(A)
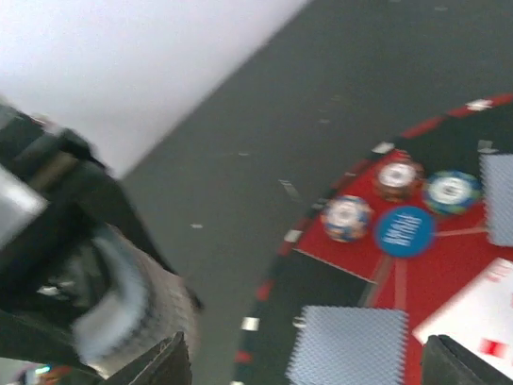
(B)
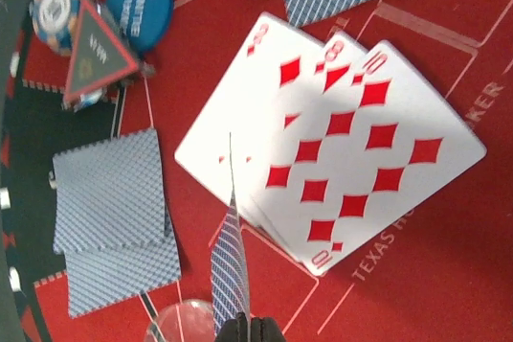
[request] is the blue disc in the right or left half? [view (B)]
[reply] left
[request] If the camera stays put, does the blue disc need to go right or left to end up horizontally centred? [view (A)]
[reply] left
